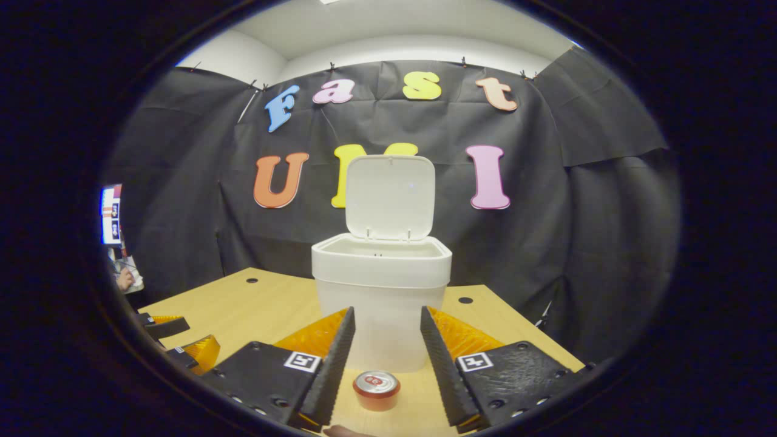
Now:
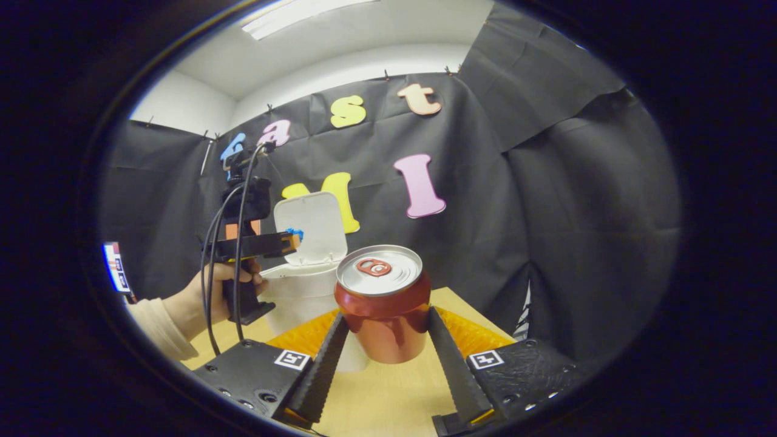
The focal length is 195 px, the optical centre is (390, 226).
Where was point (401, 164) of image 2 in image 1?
[473, 151]
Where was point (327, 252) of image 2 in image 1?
[405, 227]
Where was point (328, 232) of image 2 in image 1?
[413, 204]
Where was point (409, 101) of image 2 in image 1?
[487, 92]
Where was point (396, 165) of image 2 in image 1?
[468, 150]
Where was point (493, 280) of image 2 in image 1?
[528, 286]
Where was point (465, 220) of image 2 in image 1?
[519, 222]
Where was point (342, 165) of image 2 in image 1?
[408, 137]
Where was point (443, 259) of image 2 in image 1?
[490, 256]
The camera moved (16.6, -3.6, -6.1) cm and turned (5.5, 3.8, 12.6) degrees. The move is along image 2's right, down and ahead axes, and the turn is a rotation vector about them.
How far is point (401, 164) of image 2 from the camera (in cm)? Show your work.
Match in image 1: (473, 151)
Lens distortion: too large to triangulate
Depth ≈ 78.5 cm
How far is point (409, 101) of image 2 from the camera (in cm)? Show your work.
Match in image 1: (487, 92)
Lens distortion: too large to triangulate
Depth ≈ 79.6 cm
